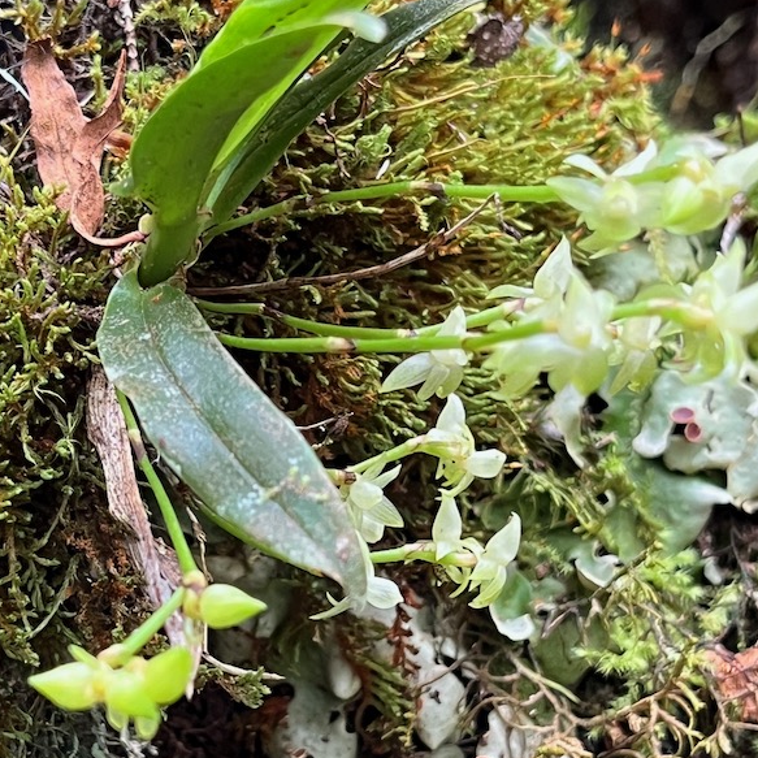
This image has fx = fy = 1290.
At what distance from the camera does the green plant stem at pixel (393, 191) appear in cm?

The estimated depth of the green plant stem at pixel (393, 191) from the camera is 15.7 cm.

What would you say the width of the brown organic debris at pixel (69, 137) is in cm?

The breadth of the brown organic debris at pixel (69, 137) is about 1.1 cm.

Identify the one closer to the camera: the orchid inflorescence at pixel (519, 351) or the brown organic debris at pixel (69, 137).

When the orchid inflorescence at pixel (519, 351) and the brown organic debris at pixel (69, 137) are compared by distance to the camera, the closer is the orchid inflorescence.

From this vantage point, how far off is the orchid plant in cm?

Seen from the camera, the orchid plant lies at a depth of 13.1 cm.

